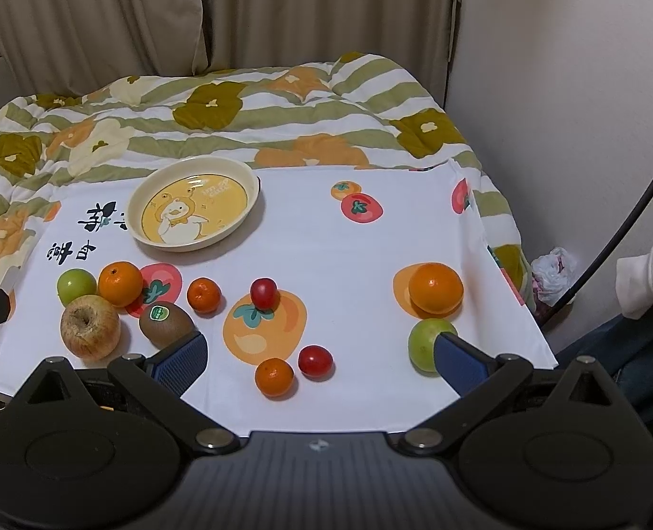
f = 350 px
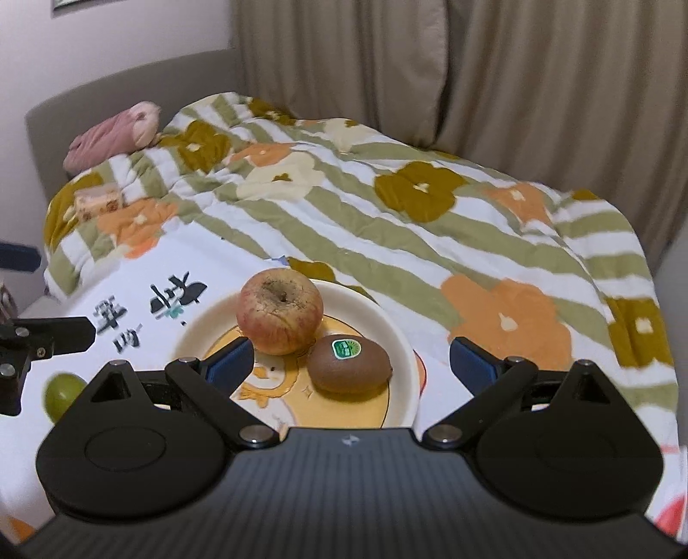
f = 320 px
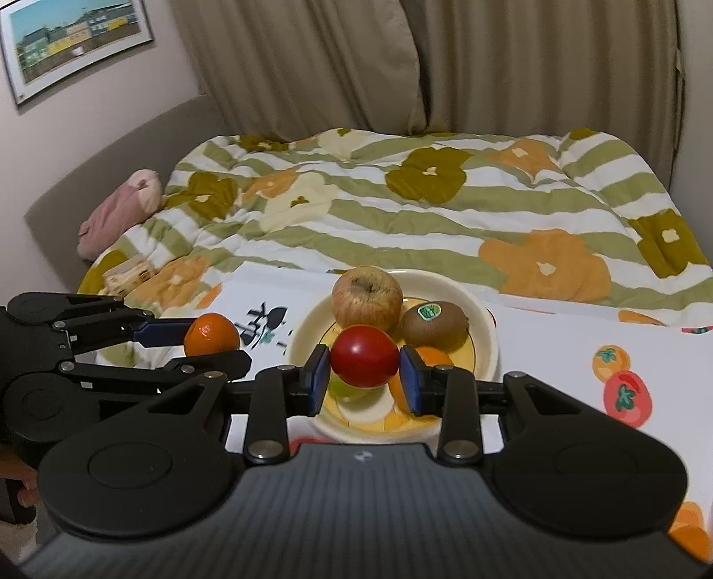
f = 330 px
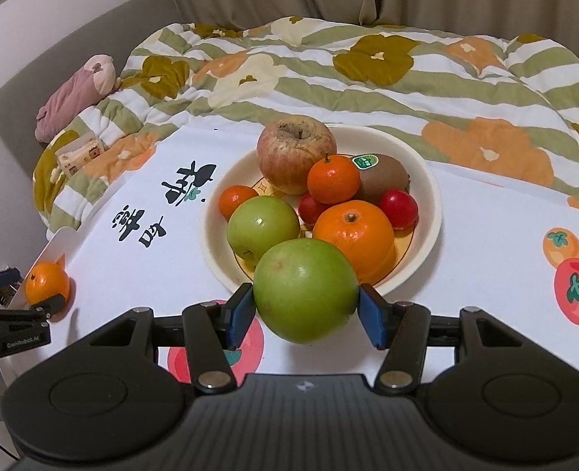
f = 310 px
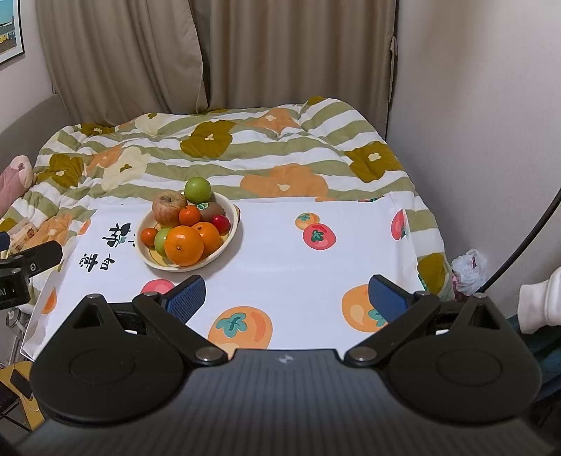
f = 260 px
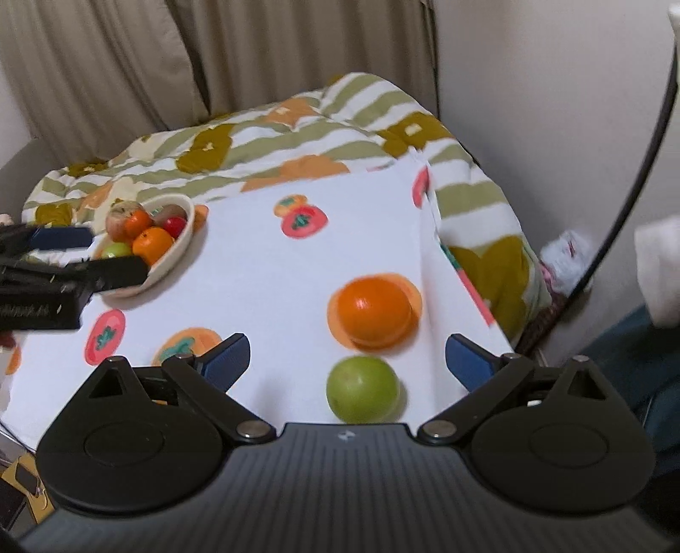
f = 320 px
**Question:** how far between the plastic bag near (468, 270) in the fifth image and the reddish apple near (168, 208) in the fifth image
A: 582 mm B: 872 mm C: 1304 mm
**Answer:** B

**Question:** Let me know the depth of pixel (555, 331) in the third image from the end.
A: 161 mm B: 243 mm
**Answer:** A

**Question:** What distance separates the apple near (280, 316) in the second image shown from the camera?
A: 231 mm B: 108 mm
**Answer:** A

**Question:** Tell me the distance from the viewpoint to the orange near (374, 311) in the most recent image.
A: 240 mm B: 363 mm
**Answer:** A

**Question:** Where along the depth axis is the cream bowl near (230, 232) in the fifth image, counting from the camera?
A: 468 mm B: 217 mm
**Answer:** A

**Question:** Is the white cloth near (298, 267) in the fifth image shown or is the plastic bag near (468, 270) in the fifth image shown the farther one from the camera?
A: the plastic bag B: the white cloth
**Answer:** A

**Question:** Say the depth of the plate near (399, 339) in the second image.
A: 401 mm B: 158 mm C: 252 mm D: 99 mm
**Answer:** C

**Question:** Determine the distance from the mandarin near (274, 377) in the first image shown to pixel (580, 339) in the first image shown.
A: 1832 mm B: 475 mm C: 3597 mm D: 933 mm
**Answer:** B

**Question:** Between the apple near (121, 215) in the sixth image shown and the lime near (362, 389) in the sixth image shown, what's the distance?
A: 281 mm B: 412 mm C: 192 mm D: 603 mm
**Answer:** B

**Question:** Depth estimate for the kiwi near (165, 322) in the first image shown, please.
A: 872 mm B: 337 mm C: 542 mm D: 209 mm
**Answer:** B

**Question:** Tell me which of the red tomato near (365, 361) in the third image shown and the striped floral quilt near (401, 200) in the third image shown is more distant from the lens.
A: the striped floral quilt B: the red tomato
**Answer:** A

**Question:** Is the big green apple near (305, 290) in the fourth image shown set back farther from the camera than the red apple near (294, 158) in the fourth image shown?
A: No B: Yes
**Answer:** A

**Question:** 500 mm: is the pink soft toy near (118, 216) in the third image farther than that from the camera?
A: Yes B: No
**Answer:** A

